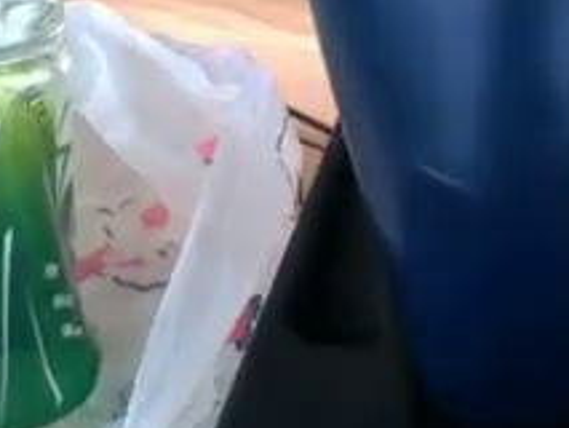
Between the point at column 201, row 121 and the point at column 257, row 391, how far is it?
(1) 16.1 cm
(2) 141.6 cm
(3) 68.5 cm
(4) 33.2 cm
4
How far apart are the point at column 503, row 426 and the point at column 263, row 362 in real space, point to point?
2.3 cm
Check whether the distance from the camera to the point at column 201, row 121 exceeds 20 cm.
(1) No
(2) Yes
2
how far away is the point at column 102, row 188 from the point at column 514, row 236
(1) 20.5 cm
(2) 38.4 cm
2
